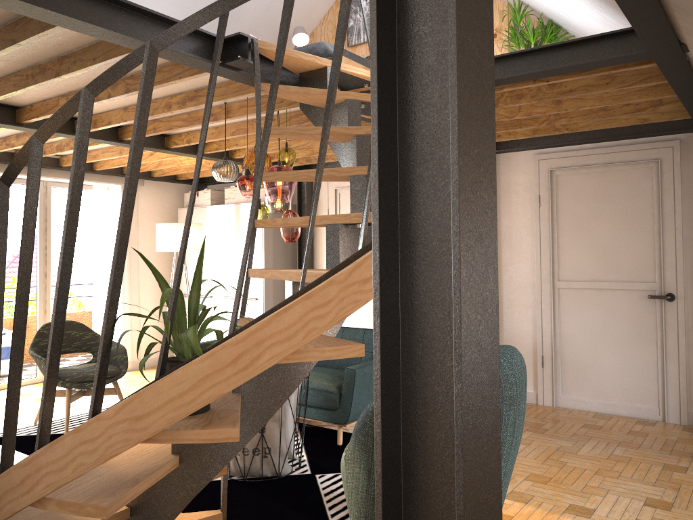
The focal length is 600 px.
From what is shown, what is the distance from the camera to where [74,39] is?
3034 millimetres

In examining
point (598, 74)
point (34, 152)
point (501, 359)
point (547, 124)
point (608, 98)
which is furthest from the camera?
point (547, 124)

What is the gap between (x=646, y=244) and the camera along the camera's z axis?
16.5ft

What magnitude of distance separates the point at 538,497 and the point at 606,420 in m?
1.87

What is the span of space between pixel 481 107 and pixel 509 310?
16.8 feet

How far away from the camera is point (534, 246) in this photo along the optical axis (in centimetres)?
558

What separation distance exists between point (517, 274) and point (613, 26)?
2706 mm

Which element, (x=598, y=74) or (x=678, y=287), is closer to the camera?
(x=598, y=74)

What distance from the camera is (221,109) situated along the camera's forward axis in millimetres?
4358

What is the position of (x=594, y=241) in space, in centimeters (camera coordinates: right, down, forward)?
(218, 6, 527)

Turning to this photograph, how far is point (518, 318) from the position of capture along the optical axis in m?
5.66

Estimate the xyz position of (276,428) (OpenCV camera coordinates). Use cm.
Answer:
(-43, 120, 372)

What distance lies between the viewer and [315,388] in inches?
175

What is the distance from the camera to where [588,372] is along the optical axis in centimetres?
527

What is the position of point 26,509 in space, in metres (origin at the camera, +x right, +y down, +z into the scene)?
(-1.23, 1.06, 2.31)

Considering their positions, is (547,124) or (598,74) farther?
(547,124)

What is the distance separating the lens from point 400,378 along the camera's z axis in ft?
2.95

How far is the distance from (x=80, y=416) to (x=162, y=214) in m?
3.10

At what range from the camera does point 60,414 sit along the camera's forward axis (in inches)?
210

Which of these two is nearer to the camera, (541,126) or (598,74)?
(598,74)

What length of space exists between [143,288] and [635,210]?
5615mm

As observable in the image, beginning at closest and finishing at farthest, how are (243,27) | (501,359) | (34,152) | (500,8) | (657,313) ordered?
(34,152) < (501,359) < (657,313) < (500,8) < (243,27)

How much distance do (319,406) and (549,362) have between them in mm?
2281
